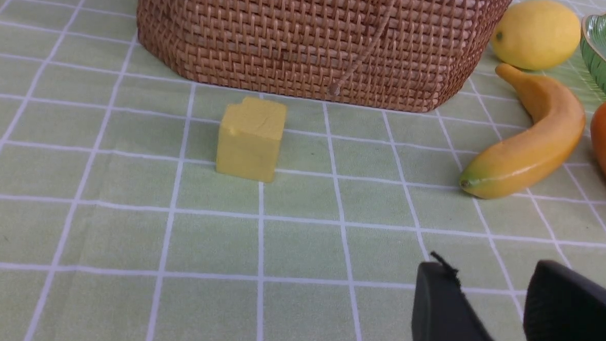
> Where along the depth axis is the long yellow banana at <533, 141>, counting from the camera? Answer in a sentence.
In this image, the depth of the long yellow banana at <533, 141> is roughly 12.6 in.
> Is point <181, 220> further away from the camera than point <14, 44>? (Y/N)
N.
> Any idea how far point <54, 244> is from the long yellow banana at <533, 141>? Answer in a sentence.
Point <54, 244> and the long yellow banana at <533, 141> are 11.8 in apart.
